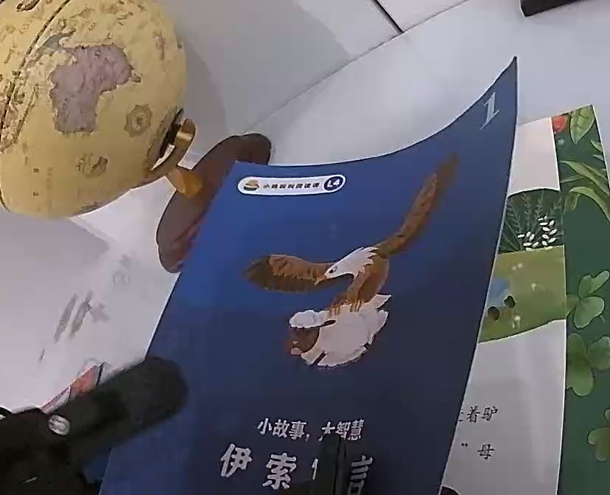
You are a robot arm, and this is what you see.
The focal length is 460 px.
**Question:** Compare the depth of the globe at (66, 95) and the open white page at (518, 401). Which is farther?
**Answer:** the globe

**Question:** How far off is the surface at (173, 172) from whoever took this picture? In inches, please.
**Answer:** 14.5 inches

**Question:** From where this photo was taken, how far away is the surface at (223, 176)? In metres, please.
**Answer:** 0.353 metres

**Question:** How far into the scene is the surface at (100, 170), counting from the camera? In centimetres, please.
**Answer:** 27.6 centimetres

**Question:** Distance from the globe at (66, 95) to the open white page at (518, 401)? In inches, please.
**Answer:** 10.7 inches

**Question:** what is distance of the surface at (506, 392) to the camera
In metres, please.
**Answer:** 0.117 metres

